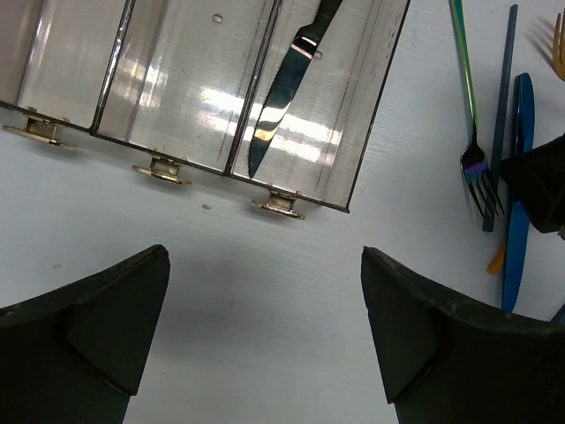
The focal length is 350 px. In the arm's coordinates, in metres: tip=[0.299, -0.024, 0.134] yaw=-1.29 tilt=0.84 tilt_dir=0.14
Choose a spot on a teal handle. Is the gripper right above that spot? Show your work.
Teal handle: pixel (465, 59)
Spot straight below the gripper: (245, 228)
Gap right in the image: about 0.179 m
Gap up in the image: about 0.137 m
Image right, in the arm's axes = (cos(yaw), sin(yaw)) = (cos(-1.29), sin(-1.29)) = (0.277, -0.961)
Image up, in the arm's axes = (-sin(yaw), cos(yaw)) = (0.961, 0.277)
Move = gap right * image right + gap up * image up = 0.179 * (0.277, -0.961) + 0.137 * (0.961, 0.277) = (0.181, -0.134) m
Target = tip + move = (0.299, -0.024) + (0.181, -0.134) = (0.480, -0.158) m
Length of the move = sqrt(0.181^2 + (-0.134)^2) = 0.225 m
Lined up (within 0.02 m)? 0.225 >= 0.02, so no
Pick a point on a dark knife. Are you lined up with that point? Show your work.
Dark knife: pixel (295, 64)
Spot straight below the gripper: (245, 228)
Gap right in the image: about 0.039 m
Gap up in the image: about 0.126 m
Image right, in the arm's axes = (cos(yaw), sin(yaw)) = (cos(-1.29), sin(-1.29)) = (0.277, -0.961)
Image up, in the arm's axes = (-sin(yaw), cos(yaw)) = (0.961, 0.277)
Move = gap right * image right + gap up * image up = 0.039 * (0.277, -0.961) + 0.126 * (0.961, 0.277) = (0.132, -0.003) m
Target = tip + move = (0.299, -0.024) + (0.132, -0.003) = (0.431, -0.027) m
Length of the move = sqrt(0.132^2 + (-0.003)^2) = 0.132 m
Lined up (within 0.02 m)? 0.132 >= 0.02, so no
